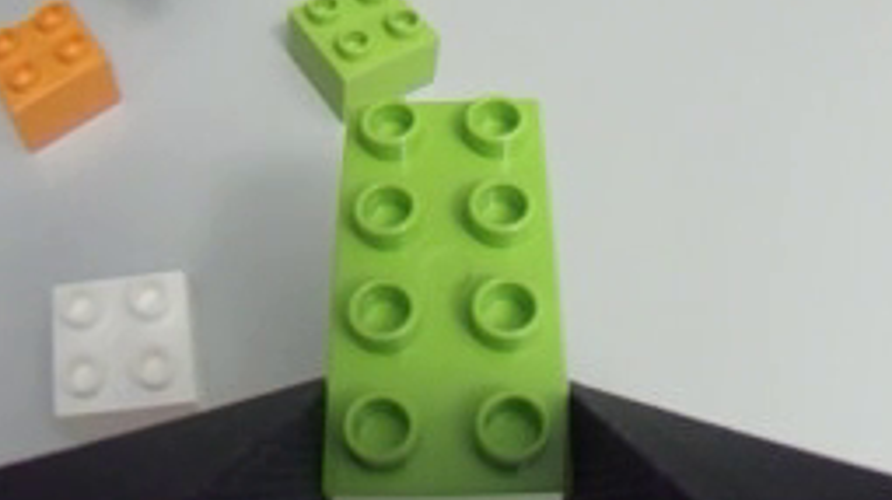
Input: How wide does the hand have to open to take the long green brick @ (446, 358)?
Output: 0.030 metres
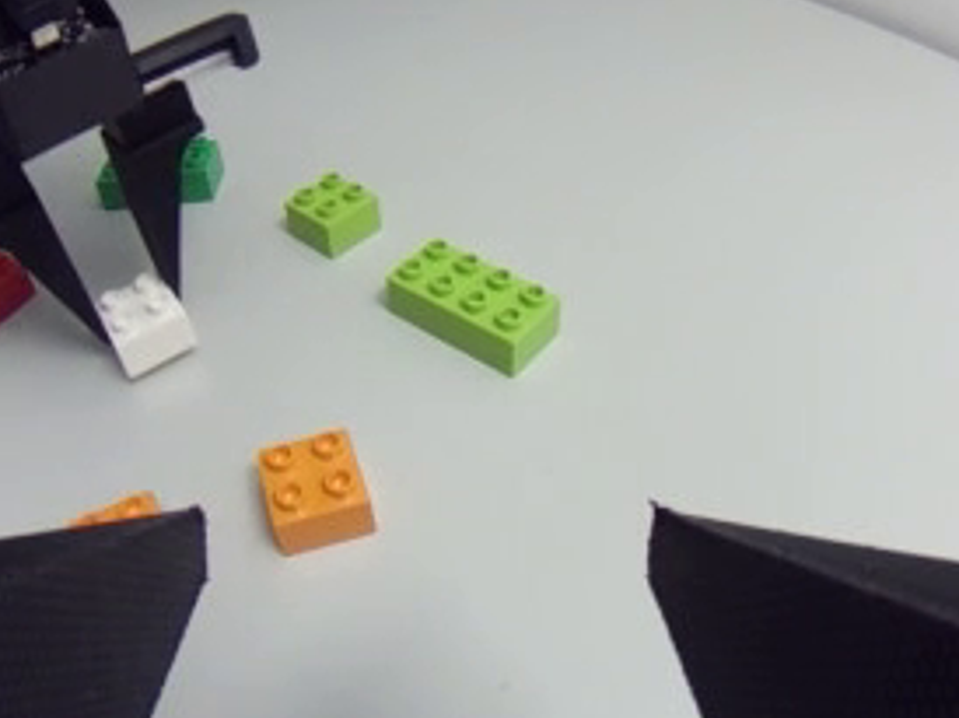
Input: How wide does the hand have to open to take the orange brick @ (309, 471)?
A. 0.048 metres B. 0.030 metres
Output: B. 0.030 metres
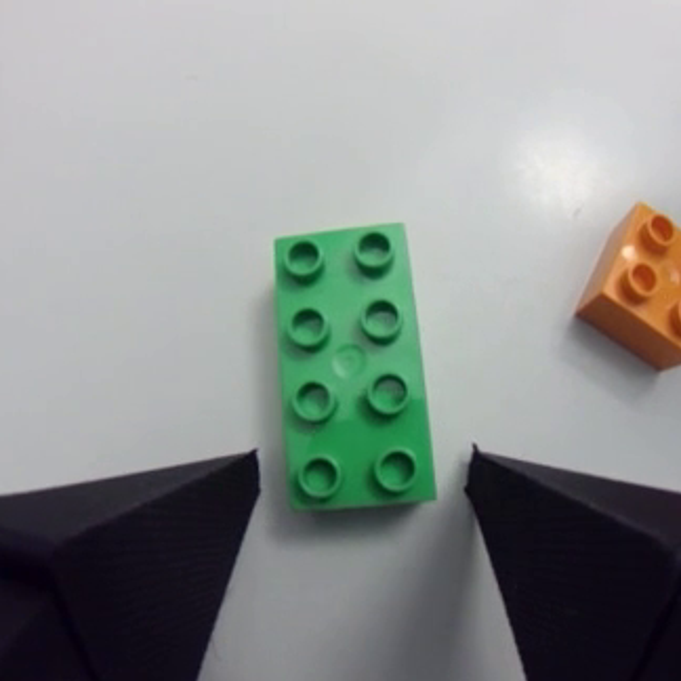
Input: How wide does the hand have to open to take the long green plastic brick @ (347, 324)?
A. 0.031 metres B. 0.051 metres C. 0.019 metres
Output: A. 0.031 metres
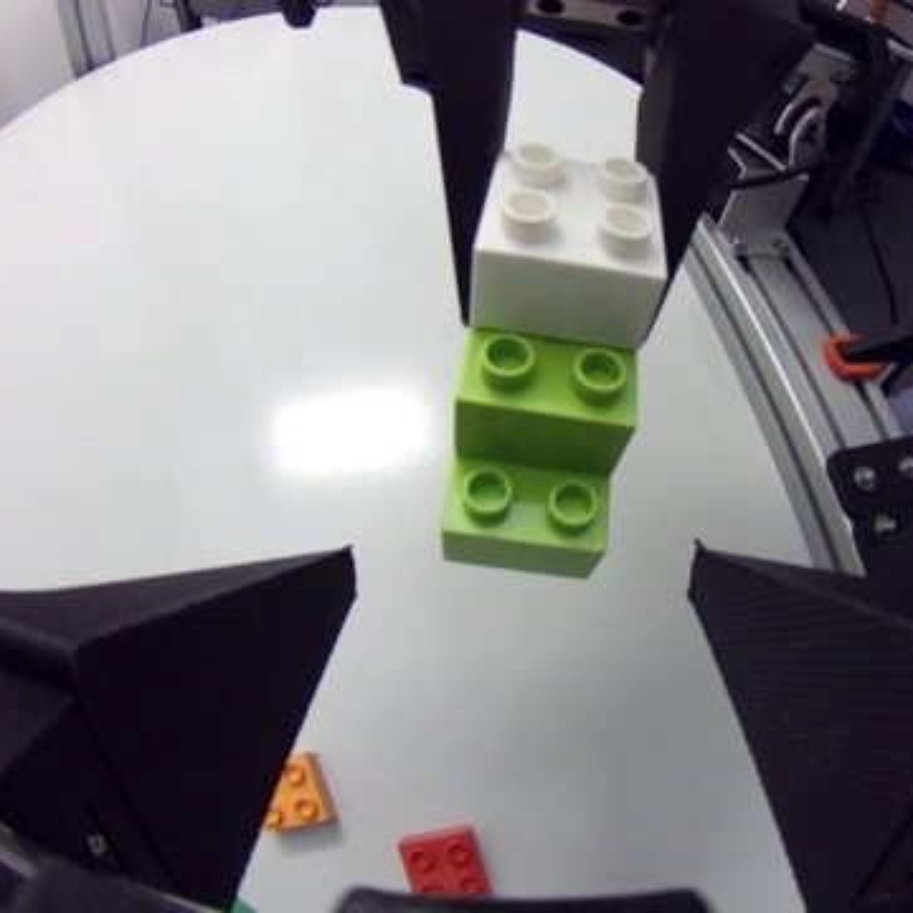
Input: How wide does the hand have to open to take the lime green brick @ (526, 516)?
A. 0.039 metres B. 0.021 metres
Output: B. 0.021 metres
